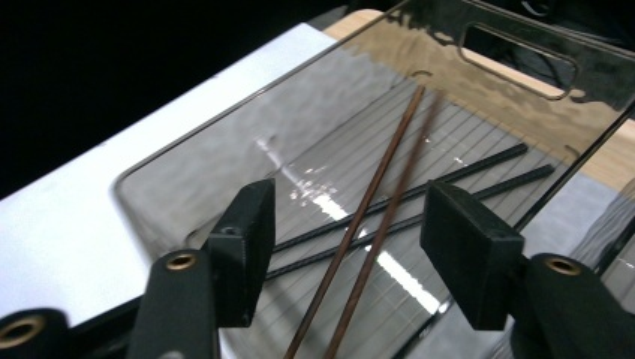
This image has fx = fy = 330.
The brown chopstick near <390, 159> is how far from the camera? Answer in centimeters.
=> 24.5 centimeters
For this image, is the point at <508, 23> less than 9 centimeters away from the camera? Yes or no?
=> no
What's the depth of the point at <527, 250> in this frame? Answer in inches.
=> 7.8 inches
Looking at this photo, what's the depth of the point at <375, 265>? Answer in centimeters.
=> 20.4 centimeters
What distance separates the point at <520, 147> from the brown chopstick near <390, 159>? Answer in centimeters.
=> 9.3 centimeters
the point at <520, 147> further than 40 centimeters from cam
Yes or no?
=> no
